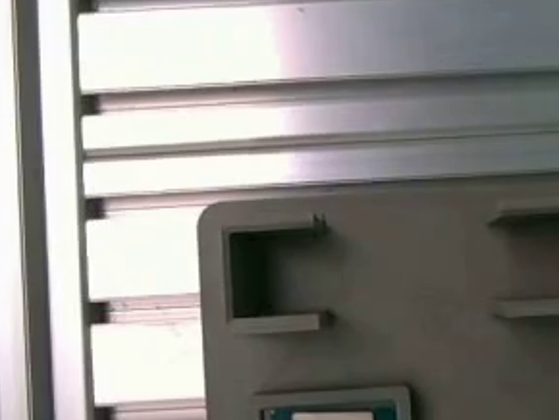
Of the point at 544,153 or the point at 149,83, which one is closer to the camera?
the point at 544,153

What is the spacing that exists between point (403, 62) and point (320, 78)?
0.032 meters

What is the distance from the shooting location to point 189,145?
305mm

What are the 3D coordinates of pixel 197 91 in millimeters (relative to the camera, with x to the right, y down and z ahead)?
(-31, -46, 306)

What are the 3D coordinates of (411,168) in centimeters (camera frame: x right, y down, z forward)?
(5.1, -1.6, 29.1)

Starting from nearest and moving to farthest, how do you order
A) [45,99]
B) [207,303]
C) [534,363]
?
[534,363] < [207,303] < [45,99]

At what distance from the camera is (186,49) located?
1.008 feet

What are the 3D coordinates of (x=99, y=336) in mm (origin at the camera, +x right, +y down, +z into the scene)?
(-68, 48, 303)

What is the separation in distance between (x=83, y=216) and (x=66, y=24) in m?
0.075

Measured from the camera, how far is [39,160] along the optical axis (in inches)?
12.28

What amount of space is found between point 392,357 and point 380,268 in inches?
1.31

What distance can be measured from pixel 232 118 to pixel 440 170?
0.083 meters

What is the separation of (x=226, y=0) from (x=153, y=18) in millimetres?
29

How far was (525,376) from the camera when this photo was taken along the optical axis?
27.3 centimetres

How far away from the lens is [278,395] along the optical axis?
0.896 ft

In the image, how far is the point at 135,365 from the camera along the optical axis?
30.0cm

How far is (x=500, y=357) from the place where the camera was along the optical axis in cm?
27.5

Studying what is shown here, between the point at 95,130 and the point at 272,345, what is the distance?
10.8cm

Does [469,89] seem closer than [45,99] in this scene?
Yes

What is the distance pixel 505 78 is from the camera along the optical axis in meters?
0.290

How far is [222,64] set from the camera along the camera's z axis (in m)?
0.305

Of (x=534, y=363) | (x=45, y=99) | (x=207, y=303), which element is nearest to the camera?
(x=534, y=363)
